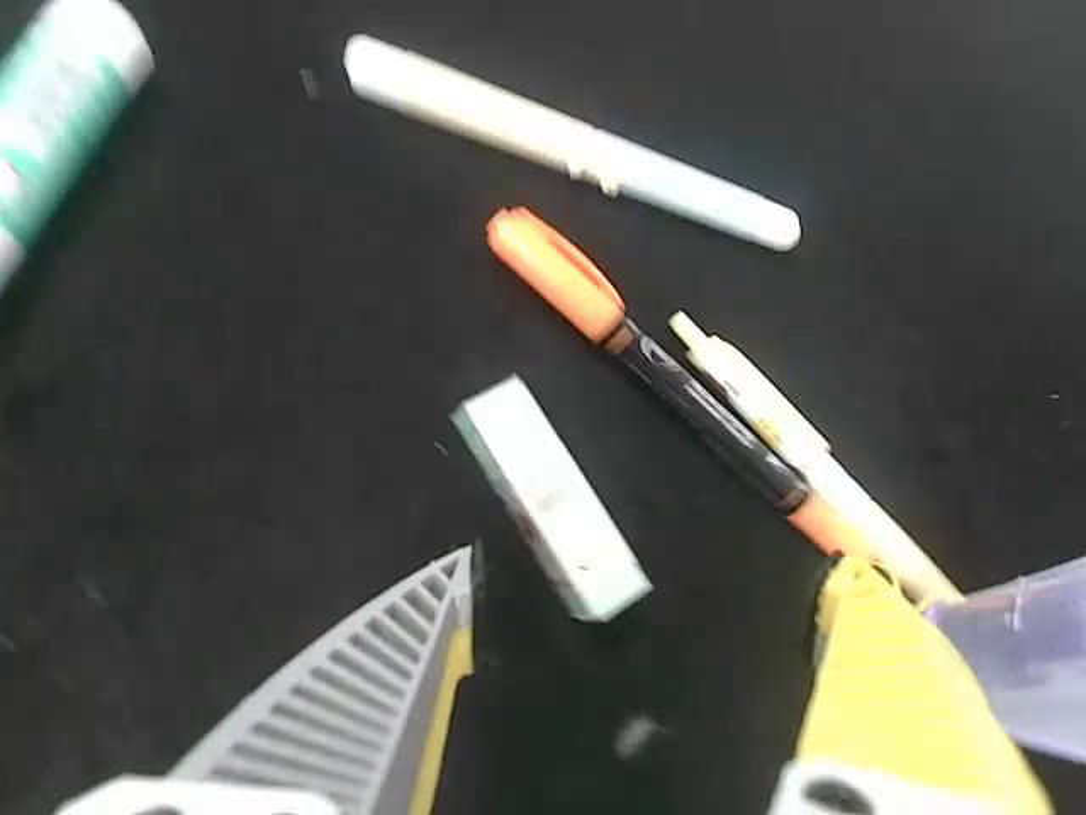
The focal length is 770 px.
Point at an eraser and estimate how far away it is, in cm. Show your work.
Location: (550, 500)
Endpoints: (480, 392), (620, 613)
Span in the image = √((620 - 480)² + (613 - 392)²) = 262 px
Physical span ≈ 6.4 cm
Depth = focal length × physical span / span in the image = 770 × 6.4 / 262 = 18.8 cm
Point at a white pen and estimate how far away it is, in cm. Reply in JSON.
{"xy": [567, 138], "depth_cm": 22.5}
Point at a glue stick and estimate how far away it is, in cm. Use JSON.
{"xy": [58, 97], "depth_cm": 18.1}
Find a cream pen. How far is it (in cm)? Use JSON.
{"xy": [784, 445], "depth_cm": 22.2}
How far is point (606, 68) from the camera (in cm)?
24.8
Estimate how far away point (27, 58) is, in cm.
18.1
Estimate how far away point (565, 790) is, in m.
0.186
